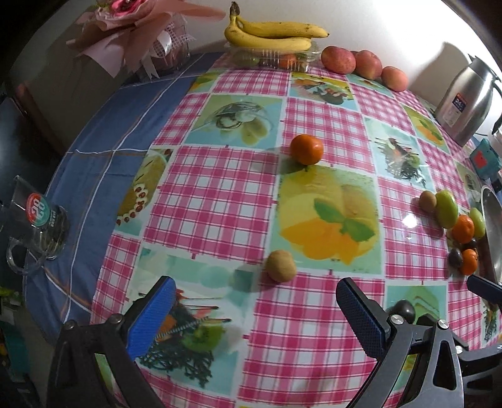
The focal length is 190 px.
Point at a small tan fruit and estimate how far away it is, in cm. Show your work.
Location: (279, 265)
Edge pixels: (274, 250), (285, 281)
Size in the image = √((285 − 274)² + (281 − 250)²) = 33 px
Physical size ≈ 2.6 cm
Depth = focal length × physical size ÷ size in the image = 190 × 2.6 ÷ 33 = 15.0 cm
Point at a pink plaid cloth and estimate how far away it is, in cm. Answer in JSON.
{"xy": [340, 129], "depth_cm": 22.4}
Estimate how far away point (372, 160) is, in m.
0.205
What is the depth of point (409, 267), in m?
0.154
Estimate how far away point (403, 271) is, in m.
0.153
